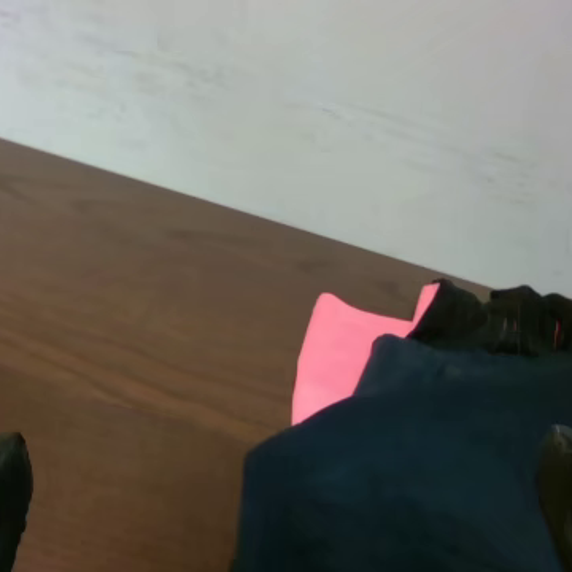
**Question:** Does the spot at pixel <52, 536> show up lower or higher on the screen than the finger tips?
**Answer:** lower

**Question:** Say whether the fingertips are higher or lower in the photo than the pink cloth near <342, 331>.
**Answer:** lower

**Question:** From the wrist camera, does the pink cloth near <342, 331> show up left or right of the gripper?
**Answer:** right

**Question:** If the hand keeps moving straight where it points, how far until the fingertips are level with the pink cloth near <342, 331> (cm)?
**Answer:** 31.4 centimetres

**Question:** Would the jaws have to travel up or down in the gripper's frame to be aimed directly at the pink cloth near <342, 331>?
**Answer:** down

